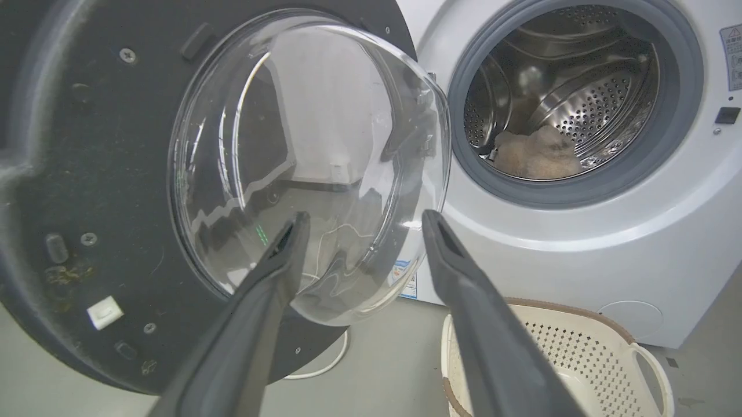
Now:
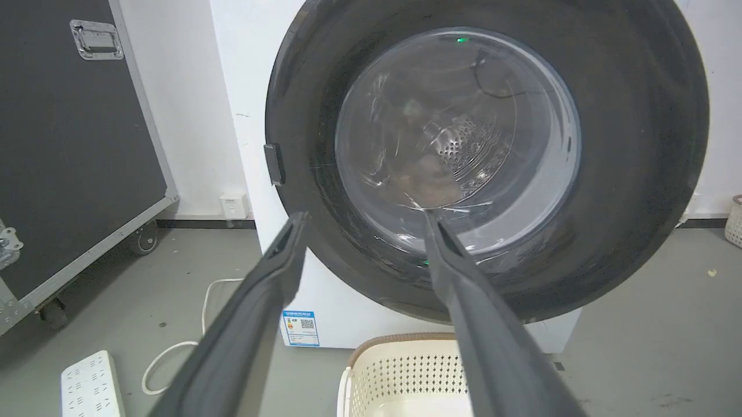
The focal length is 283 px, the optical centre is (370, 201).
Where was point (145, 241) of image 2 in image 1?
[271, 195]
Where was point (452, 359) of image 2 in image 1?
[550, 329]
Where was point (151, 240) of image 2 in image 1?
[275, 195]
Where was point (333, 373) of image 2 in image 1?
[428, 323]
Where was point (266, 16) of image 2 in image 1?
out of view
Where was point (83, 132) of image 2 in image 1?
hidden
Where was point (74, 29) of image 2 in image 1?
hidden
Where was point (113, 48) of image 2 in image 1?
hidden
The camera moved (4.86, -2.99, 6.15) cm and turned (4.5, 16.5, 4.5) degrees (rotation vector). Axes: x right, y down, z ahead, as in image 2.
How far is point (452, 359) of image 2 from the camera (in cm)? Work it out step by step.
Same point in image 1: (550, 329)
Lens distortion: small
Corrected for the turn = (550, 329) rotated by (-4.5, -16.5, -4.5) degrees = (464, 328)
Disparity in y = 328 - 359 = -31 px
Pixels from centre = 328 - 201 = 127 px
Depth = (focal length * move down - pixels from centre * move ahead) / disparity = (283 * (-2.99) - 127 * 6.15) / (-31) = (-846.17 - 781.05) / (-31) = -1627.22 / (-31) = 52.5 cm
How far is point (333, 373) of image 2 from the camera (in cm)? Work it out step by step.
Same point in image 1: (428, 323)
Lens distortion: small
Corrected for the turn = (428, 323) rotated by (-4.5, -16.5, -4.5) degrees = (357, 345)
Disparity in y = 345 - 373 = -28 px
Pixels from centre = 345 - 201 = 144 px
Depth = (focal length * move down - pixels from centre * move ahead) / disparity = (283 * (-2.99) - 144 * 6.15) / (-28) = (-846.17 - 885.6) / (-28) = -1731.77 / (-28) = 61.8 cm
